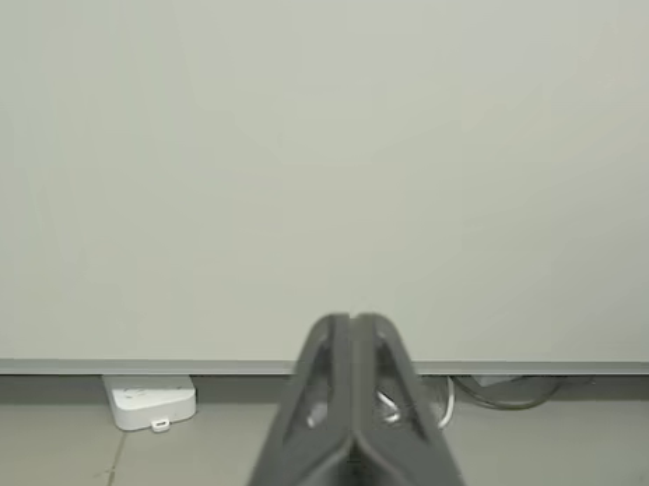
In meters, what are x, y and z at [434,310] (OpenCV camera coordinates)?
(0.124, 0.077, 0.768)

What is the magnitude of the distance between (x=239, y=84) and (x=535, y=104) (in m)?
0.284

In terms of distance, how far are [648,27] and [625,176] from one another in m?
0.153

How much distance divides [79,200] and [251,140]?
0.175 meters

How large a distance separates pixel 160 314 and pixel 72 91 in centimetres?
24.3

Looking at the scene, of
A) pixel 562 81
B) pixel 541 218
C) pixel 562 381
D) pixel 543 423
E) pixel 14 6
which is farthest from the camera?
pixel 562 381

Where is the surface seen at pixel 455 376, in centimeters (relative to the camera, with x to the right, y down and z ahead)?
(17.4, 17.9, 89.7)

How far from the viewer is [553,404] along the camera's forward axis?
87.5cm

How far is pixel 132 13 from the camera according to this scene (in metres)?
0.602

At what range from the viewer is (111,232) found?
691 mm

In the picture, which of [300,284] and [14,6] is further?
[300,284]

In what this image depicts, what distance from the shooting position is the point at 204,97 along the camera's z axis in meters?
0.639

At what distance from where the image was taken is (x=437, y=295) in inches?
29.91

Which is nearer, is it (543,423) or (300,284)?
(300,284)

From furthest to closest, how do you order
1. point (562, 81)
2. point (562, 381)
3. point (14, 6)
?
point (562, 381), point (562, 81), point (14, 6)

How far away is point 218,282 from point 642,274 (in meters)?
0.481

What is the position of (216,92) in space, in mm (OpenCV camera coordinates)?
(-98, -136, 638)

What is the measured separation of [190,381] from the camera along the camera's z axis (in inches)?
32.00

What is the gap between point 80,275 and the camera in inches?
27.97

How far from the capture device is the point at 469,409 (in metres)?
0.852

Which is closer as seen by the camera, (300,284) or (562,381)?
(300,284)

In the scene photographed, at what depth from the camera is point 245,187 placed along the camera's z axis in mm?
683

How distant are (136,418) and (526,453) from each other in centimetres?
45.6
